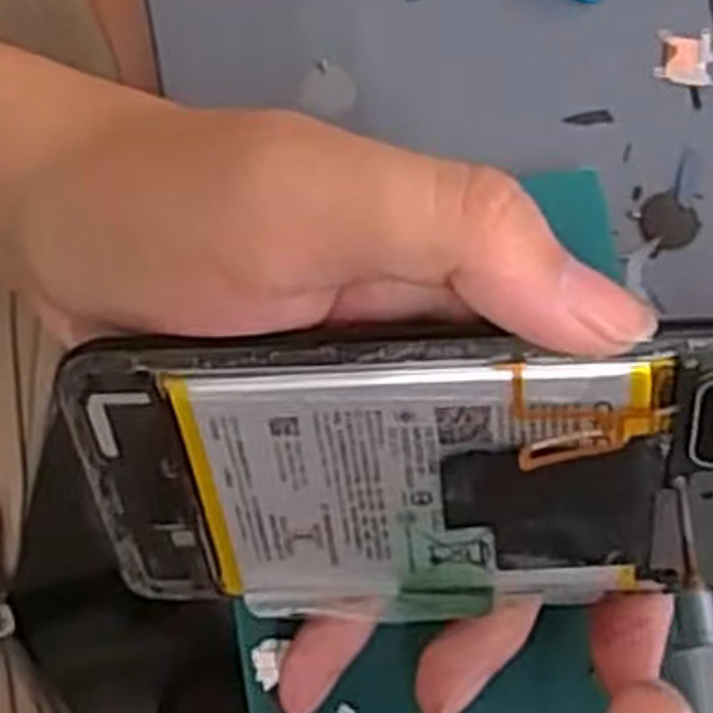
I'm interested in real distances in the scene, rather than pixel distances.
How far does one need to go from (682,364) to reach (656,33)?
14.7 cm

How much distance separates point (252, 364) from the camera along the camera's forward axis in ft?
0.678

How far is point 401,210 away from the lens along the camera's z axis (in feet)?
0.611

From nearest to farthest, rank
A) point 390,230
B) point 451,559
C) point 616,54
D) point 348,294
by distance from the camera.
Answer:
point 390,230 → point 348,294 → point 451,559 → point 616,54

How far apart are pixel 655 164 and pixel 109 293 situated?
0.547 feet

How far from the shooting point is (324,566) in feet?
0.800

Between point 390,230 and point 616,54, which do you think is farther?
point 616,54

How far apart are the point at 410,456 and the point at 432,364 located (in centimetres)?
2.3

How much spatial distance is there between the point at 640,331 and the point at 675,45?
0.492ft

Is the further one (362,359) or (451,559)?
(451,559)

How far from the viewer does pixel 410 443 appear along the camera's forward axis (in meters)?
0.216

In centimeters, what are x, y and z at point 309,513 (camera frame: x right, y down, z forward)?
(-0.9, 3.1, 23.2)

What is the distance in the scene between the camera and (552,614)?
26.5 centimetres

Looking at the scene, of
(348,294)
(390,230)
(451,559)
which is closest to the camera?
(390,230)

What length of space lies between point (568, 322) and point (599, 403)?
2.2cm

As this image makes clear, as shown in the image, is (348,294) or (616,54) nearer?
(348,294)

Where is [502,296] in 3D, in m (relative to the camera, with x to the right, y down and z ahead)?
(0.025, -0.010, 0.190)

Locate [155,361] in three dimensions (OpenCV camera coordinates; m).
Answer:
(-0.036, 0.001, 0.208)

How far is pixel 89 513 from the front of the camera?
91.2cm

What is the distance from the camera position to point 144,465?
0.226 metres

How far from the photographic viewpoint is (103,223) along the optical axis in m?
0.198

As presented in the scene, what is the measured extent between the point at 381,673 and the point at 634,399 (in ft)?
0.331

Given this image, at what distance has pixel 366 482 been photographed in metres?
0.224
